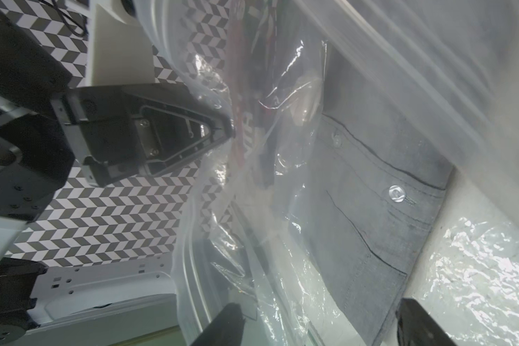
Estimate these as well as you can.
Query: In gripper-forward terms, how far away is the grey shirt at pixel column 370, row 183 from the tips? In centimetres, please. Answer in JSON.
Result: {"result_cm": 11.0}
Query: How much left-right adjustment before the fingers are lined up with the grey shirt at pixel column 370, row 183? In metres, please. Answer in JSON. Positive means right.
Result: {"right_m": 0.058}
